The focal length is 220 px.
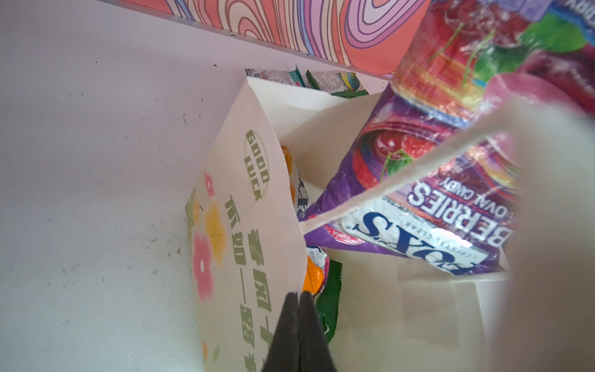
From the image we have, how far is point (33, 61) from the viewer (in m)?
0.304

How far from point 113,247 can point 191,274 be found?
0.100 m

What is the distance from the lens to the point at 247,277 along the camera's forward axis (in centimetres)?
13.3

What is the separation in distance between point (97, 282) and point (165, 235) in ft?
0.269

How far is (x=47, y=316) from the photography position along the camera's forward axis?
23.7 centimetres

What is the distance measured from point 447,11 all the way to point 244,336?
0.185 metres

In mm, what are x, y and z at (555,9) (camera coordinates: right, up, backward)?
(93, 59, -80)

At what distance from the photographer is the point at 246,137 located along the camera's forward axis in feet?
0.432

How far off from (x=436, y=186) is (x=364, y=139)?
0.134 ft

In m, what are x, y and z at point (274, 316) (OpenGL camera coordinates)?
(-0.011, -0.059, -0.108)

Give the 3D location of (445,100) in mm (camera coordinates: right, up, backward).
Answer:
(64, 35, -97)

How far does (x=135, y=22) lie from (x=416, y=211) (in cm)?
53.1

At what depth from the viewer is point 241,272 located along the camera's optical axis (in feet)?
0.459

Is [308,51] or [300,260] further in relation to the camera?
[308,51]

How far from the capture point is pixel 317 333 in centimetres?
7.2

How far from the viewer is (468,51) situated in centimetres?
9.0

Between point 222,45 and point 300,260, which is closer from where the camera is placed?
point 300,260

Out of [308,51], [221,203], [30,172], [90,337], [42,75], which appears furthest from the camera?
[308,51]

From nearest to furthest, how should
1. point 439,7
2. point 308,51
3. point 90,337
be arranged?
1. point 439,7
2. point 90,337
3. point 308,51

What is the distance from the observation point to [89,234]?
0.273m

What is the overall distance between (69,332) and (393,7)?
2.533ft

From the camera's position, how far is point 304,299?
0.289 ft

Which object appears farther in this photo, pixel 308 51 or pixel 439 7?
pixel 308 51
